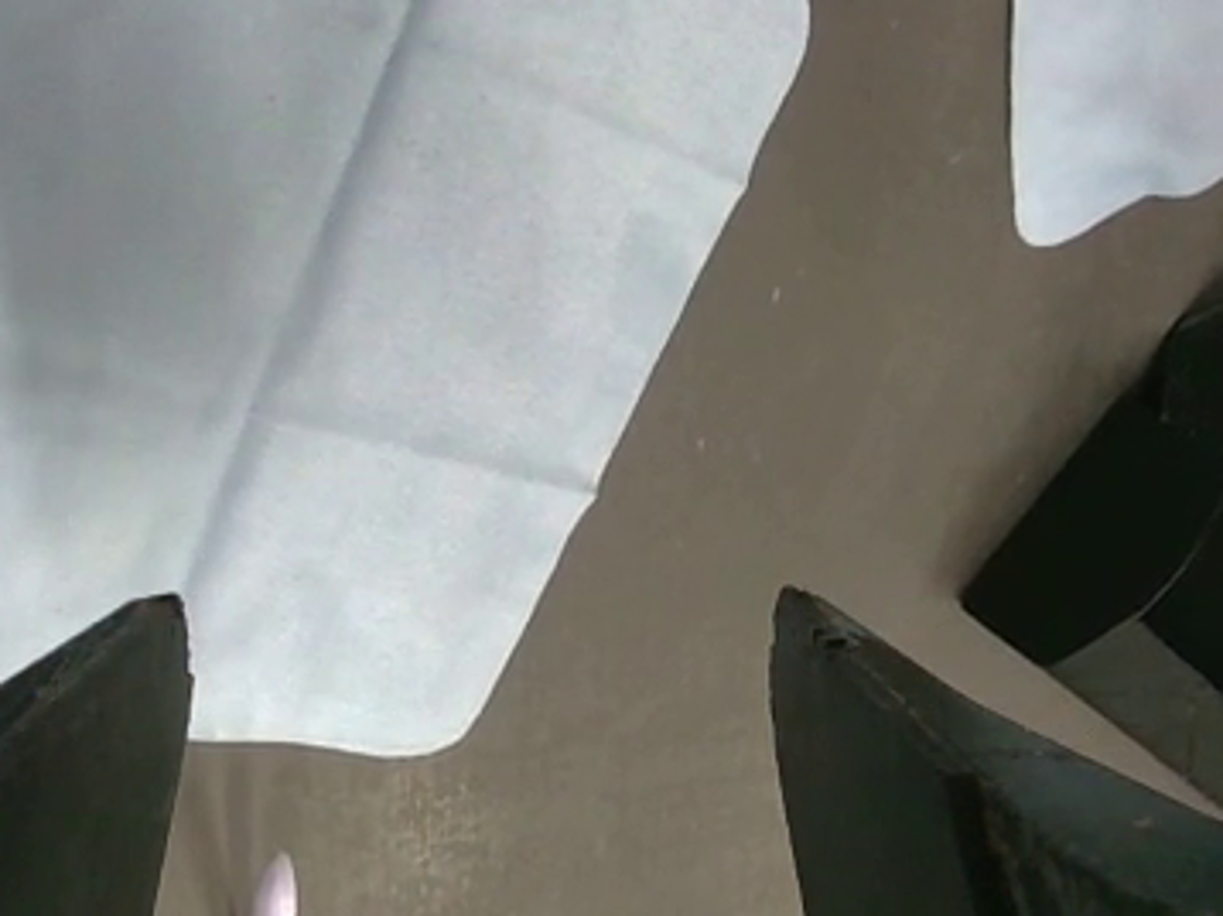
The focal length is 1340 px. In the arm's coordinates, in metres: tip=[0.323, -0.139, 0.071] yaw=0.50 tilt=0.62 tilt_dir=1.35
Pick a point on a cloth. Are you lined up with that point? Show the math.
Cloth: pixel (223, 165)
Going straight down, the gripper lands at: (312, 447)
Gap right in the picture ≈ -0.011 m
Gap up in the picture ≈ 0.042 m
Picture right, in the arm's axes = (cos(yaw), sin(yaw)) = (cos(0.50), sin(0.50)) = (0.878, 0.479)
Picture up, in the arm's axes = (-sin(yaw), cos(yaw)) = (-0.479, 0.878)
Move = gap right · picture right + gap up · picture up = -0.011 · (0.878, 0.479) + 0.042 · (-0.479, 0.878) = (-0.030, 0.032) m
Target = tip + move = (0.323, -0.139) + (-0.030, 0.032) = (0.293, -0.107) m
Distance to move = √((-0.030)² + 0.032²) = 0.044 m
Lined up (within 0.02 m)? 0.044 ≥ 0.02, so no
